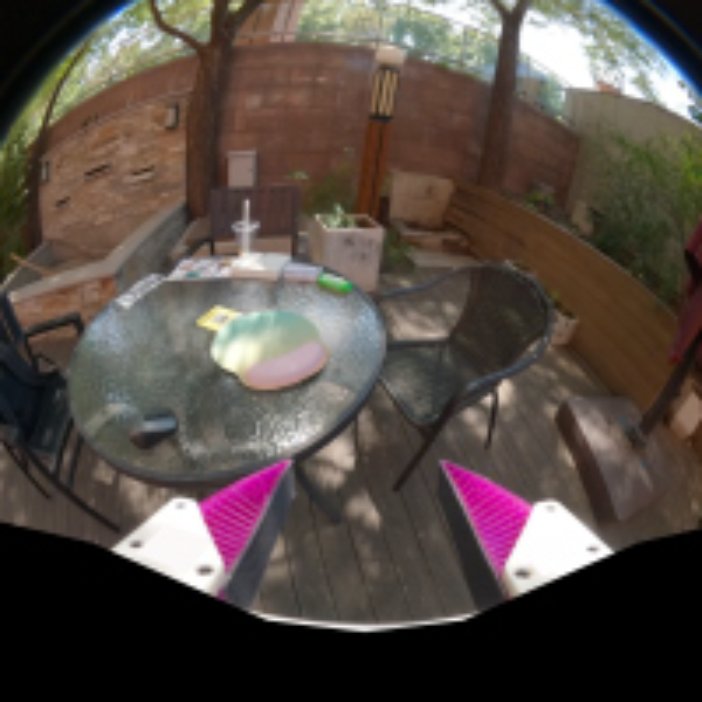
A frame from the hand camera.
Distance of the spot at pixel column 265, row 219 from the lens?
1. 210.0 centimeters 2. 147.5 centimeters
2
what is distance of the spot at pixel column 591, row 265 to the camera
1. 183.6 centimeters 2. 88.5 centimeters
1
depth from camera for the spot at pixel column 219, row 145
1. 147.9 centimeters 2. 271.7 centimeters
2
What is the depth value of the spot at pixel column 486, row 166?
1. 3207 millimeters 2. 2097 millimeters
1
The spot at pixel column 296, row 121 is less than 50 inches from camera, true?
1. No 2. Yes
1
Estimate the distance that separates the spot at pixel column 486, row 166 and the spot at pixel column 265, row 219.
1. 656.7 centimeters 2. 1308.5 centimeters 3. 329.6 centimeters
3
